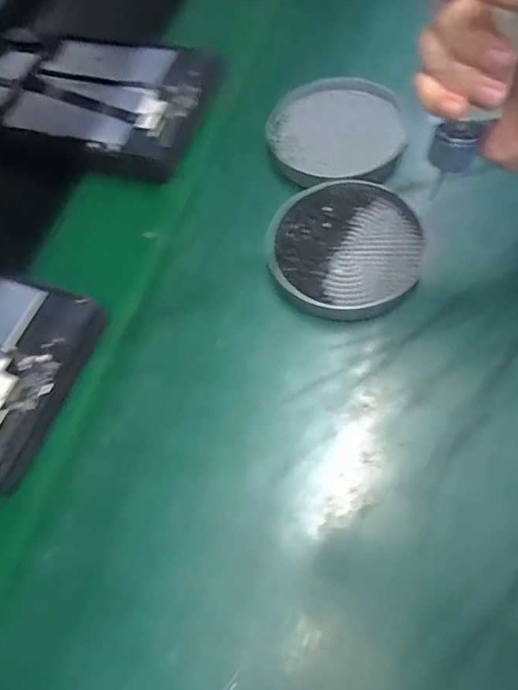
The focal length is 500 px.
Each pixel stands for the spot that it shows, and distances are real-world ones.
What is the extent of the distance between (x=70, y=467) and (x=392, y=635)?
0.230 m

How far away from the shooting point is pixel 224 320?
1.249ft

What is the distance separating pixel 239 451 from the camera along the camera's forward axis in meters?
0.346

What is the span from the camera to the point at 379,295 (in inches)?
14.36

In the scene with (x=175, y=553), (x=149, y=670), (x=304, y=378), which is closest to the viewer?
(x=149, y=670)

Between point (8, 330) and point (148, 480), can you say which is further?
point (8, 330)

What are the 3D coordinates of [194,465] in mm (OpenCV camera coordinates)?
(-44, 82, 343)

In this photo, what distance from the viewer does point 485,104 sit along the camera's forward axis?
250mm

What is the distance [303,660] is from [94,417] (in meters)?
0.205

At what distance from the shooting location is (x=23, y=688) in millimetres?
285

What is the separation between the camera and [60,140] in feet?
1.532

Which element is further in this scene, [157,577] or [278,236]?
[278,236]

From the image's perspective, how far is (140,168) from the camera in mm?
449

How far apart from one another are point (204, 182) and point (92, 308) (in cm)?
15.4

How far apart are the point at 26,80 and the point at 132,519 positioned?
1.475ft

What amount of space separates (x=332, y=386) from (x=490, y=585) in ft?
0.506

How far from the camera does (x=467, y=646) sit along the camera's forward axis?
0.296 m

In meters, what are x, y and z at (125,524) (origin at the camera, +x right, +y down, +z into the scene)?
(-0.087, 0.117, 0.324)

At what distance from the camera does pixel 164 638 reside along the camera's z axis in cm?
29.6

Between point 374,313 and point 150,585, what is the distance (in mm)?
236

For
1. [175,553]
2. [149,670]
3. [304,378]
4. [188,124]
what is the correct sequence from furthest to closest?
[188,124] → [304,378] → [175,553] → [149,670]

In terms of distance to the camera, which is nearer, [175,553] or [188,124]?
[175,553]

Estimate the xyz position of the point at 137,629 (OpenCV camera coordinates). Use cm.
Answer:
(-7.3, 17.0, 29.8)
